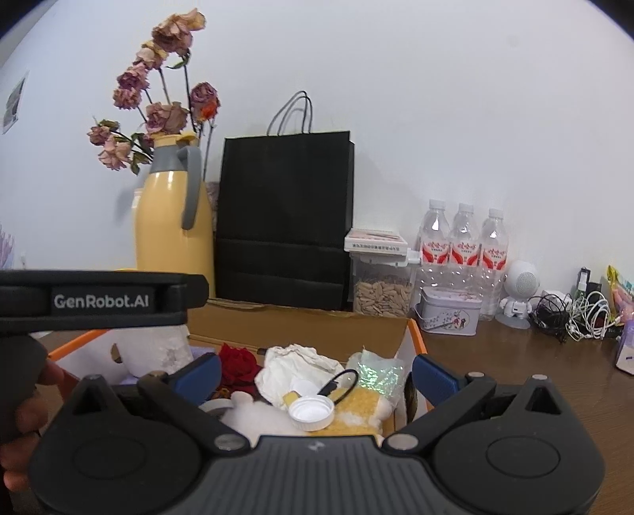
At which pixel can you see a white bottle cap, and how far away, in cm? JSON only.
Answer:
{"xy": [311, 412], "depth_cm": 18.0}

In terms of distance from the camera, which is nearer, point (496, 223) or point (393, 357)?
point (393, 357)

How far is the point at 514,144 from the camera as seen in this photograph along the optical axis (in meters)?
0.476

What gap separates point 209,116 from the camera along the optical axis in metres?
0.383

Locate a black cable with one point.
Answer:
[333,386]

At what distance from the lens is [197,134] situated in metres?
0.395

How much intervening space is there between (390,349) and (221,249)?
0.375 meters

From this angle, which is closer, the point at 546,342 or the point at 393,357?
the point at 393,357

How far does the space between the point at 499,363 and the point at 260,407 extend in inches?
14.27

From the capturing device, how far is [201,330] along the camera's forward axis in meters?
0.401

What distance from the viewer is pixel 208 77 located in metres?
0.576

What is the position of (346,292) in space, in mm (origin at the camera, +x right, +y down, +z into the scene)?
(53, 11, 533)

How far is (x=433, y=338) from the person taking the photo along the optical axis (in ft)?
1.506

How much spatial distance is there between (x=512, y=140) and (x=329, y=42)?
462 mm

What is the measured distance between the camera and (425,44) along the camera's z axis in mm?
457

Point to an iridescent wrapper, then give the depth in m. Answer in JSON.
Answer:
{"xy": [377, 374], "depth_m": 0.253}

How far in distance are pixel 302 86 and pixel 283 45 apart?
0.139 m

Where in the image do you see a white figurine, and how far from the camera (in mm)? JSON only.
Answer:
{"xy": [519, 293], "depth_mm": 497}

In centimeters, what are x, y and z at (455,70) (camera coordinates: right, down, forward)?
(30.1, -47.0, 46.2)

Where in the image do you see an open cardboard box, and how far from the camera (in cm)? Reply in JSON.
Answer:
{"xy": [301, 321], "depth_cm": 36.5}

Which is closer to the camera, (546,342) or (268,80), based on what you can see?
(546,342)

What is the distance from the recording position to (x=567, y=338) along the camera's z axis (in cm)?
43.4
